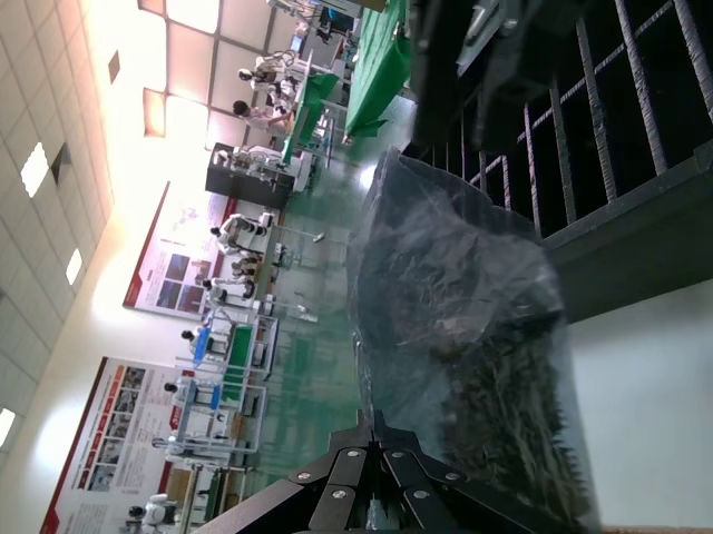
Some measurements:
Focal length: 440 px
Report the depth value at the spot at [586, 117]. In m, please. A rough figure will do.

0.40 meters

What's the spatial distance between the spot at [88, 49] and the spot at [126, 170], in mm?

2715 millimeters

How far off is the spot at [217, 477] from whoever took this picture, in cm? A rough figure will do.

578 centimeters

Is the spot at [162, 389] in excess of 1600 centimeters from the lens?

nope

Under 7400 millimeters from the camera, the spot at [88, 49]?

yep

